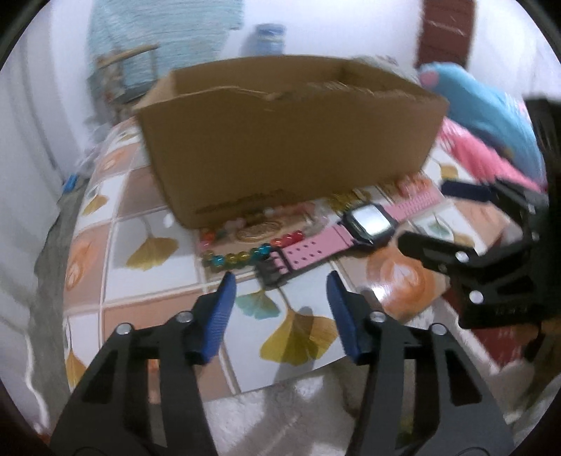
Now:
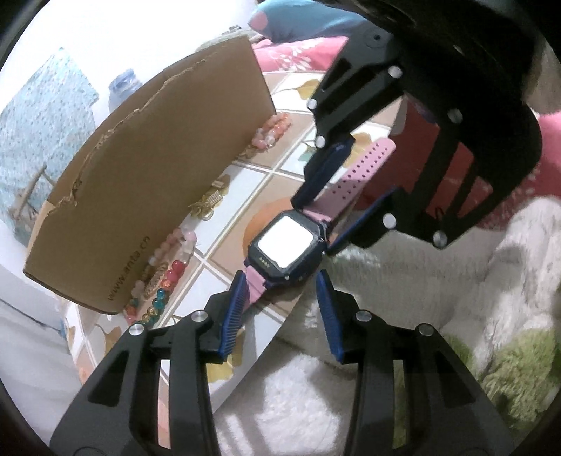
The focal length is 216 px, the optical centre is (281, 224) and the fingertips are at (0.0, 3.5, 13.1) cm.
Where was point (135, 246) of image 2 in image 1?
[265, 189]
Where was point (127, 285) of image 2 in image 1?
[225, 213]
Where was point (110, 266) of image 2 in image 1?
[227, 186]
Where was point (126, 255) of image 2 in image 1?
[251, 189]
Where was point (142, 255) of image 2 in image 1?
[263, 201]
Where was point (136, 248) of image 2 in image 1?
[265, 191]
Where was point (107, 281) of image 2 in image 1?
[210, 195]
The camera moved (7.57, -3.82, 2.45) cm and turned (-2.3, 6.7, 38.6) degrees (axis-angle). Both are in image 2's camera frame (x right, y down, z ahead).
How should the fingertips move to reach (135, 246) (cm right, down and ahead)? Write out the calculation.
Match in image 1: (265, 189)
Lens distortion: too large to triangulate
Estimated depth ≈ 15.5 cm
Right of the camera ≈ -12.6 cm
Down from the camera ≈ 1.9 cm
Offset = (right, down, depth) − fingertips = (-12.6, 1.9, 15.5) − (0.0, 3.5, 13.1) = (-12.6, -1.6, 2.4) cm
Between the fingers? no
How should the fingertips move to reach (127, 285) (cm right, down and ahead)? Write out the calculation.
Match in image 1: (225, 213)
Lens distortion: too large to triangulate
Estimated depth ≈ 15.6 cm
Right of the camera ≈ -14.2 cm
Down from the camera ≈ 5.6 cm
Offset = (right, down, depth) − fingertips = (-14.2, 5.6, 15.6) − (0.0, 3.5, 13.1) = (-14.2, 2.1, 2.5) cm
Between the fingers? no
